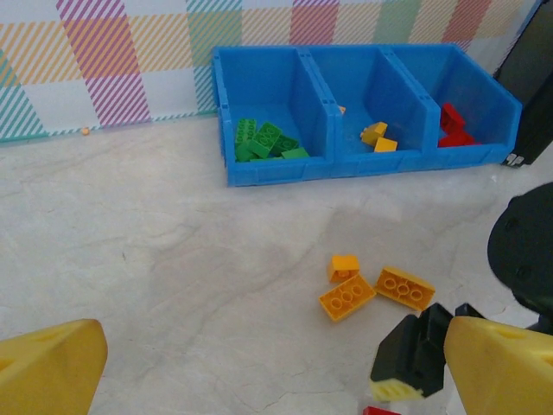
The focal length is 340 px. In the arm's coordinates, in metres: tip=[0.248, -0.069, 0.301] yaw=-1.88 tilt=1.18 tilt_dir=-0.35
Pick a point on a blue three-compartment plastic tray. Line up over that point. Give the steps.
Blue three-compartment plastic tray: pixel (285, 169)
Where the gripper would land: below the image
Offset right in the image ≈ 0.039 m
Offset up in the image ≈ 0.324 m
Image right, in the arm's axes = (cos(yaw), sin(yaw)) = (cos(-1.88), sin(-1.88)) = (-0.304, -0.953)
Image up, in the arm's axes = (-sin(yaw), cos(yaw)) = (0.953, -0.304)
Move = offset right * image right + offset up * image up = 0.039 * (-0.304, -0.953) + 0.324 * (0.953, -0.304) = (0.297, -0.136) m
Goal = tip + move = (0.248, -0.069) + (0.297, -0.136) = (0.545, -0.205) m
Distance to move = sqrt(0.297^2 + (-0.136)^2) = 0.327 m
Lined up before the move (within 0.02 m)? 0.327 >= 0.02, so no
